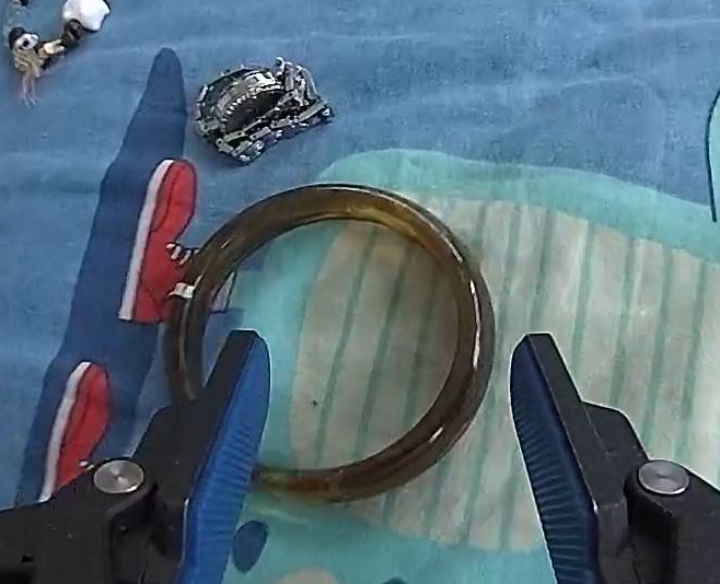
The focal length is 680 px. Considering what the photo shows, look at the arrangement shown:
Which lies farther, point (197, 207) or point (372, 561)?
point (197, 207)

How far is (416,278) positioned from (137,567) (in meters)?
0.100

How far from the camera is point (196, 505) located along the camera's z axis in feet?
0.258

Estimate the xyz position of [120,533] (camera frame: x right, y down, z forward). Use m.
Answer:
(-0.029, 0.030, 0.075)

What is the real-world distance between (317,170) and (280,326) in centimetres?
4.3

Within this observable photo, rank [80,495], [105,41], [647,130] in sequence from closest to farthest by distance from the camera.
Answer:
1. [80,495]
2. [647,130]
3. [105,41]

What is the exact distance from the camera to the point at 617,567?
0.232 ft

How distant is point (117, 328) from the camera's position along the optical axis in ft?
0.558

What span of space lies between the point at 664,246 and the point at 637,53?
0.062m

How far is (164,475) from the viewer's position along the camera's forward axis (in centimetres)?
8.4

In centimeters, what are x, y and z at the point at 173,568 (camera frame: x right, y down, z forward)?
(-2.2, 3.3, 7.2)

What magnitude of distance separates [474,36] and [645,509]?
0.149 meters

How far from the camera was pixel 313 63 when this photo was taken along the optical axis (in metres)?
0.193

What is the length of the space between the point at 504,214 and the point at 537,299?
0.90 inches

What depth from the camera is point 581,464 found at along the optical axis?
0.272 ft

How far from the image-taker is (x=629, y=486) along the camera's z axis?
0.257 ft

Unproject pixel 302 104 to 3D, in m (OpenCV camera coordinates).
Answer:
(-0.016, -0.051, 0.179)

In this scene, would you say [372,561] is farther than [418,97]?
No

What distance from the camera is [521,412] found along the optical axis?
110mm

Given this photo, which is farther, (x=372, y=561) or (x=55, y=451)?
(x=55, y=451)

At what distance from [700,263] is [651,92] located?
0.168 feet

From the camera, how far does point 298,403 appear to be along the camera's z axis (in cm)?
15.2

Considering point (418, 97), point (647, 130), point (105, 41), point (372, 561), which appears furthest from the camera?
point (105, 41)
